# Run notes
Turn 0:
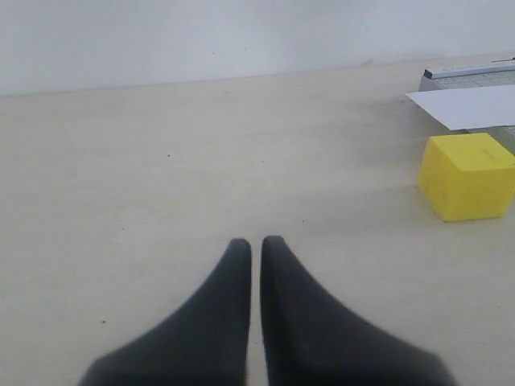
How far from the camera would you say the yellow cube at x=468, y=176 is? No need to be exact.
About 345 mm
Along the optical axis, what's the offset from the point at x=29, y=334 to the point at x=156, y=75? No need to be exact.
About 372 mm
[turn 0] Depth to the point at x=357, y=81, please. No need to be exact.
About 657 mm
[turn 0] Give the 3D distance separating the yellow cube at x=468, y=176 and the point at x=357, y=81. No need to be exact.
About 350 mm
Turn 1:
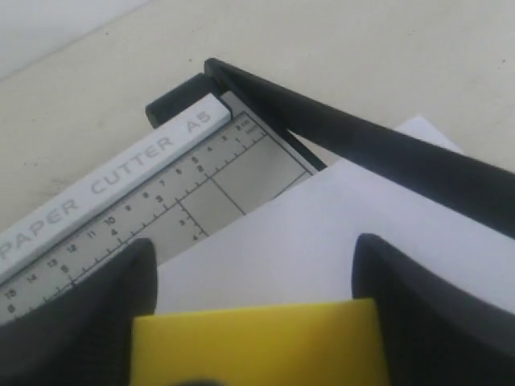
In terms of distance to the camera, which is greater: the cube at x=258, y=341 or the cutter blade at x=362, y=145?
The cutter blade
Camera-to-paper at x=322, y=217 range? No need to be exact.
About 194 mm
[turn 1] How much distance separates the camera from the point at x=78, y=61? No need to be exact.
About 291 mm
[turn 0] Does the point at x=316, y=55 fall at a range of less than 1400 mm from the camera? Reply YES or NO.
YES
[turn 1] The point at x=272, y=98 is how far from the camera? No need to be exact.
About 210 mm
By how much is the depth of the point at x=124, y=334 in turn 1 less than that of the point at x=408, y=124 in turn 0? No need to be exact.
442 mm
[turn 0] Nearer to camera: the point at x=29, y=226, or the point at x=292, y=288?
The point at x=292, y=288
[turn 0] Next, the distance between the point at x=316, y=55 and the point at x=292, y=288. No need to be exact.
About 655 mm
